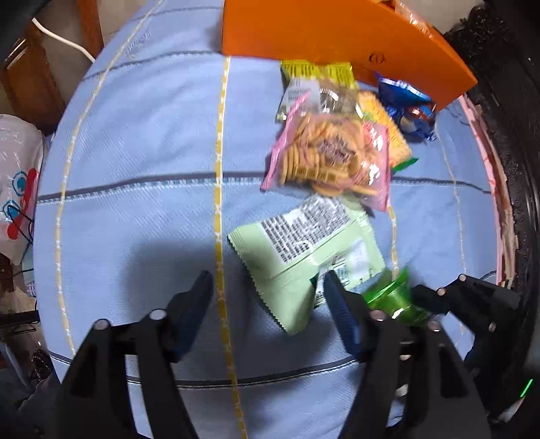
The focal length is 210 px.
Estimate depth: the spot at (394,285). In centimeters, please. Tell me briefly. From the viewpoint of this photo, the spot at (394,285) is 14.3 centimeters away.
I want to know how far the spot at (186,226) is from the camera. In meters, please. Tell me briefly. In camera coordinates, the spot at (186,226) has a depth of 0.139 meters.
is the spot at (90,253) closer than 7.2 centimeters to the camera No.
